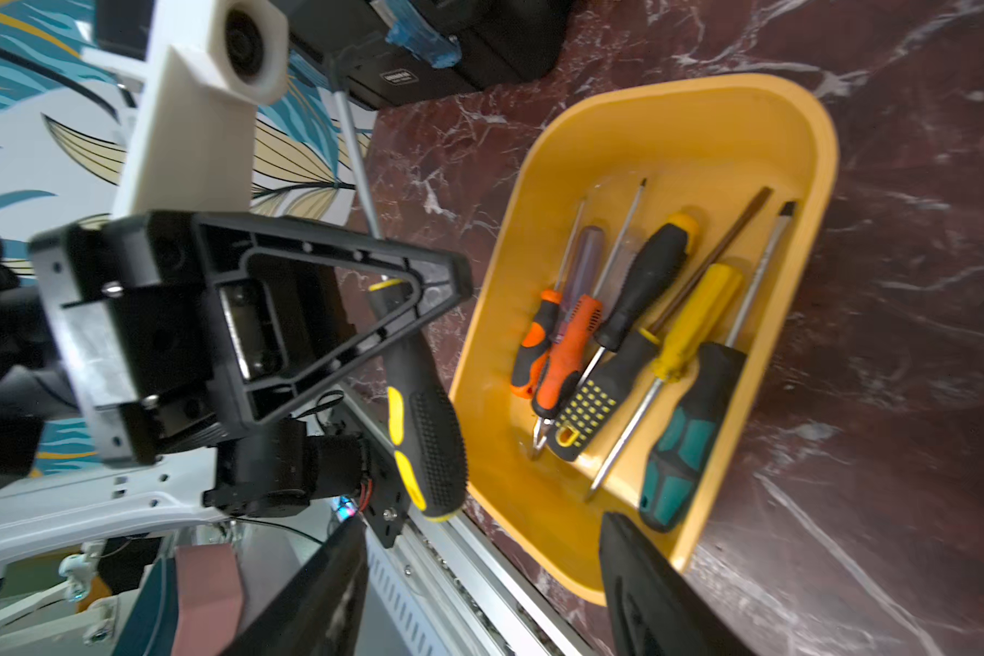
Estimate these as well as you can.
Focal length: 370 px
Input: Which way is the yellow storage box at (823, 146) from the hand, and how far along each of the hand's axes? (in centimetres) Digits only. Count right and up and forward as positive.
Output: (13.3, 8.1, 9.6)
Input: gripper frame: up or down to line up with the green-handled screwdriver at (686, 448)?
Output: down
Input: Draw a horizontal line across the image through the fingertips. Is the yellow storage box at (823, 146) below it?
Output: no
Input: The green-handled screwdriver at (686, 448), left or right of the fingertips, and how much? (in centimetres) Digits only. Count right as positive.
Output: 10.6
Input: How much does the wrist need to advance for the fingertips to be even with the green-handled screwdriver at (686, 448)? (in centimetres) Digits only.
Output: 8.3
